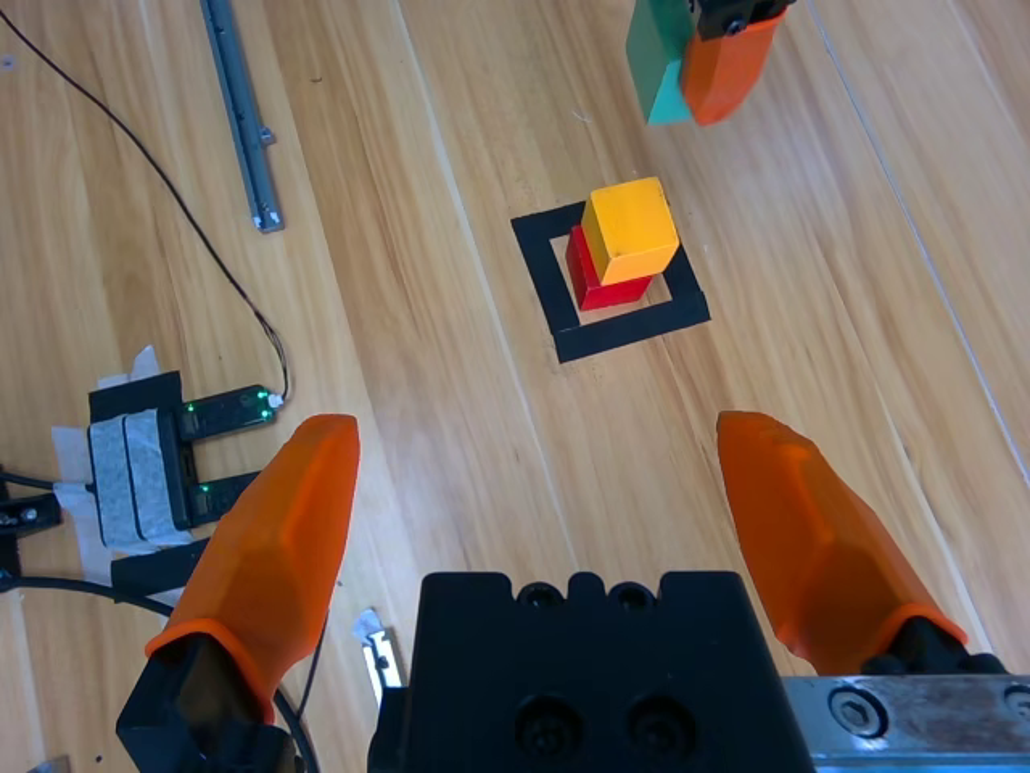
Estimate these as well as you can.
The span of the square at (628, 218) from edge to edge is 5 cm.
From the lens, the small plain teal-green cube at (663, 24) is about 23 cm away.
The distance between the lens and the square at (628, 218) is 33 cm.
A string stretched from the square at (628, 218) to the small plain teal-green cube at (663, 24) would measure 11 cm.
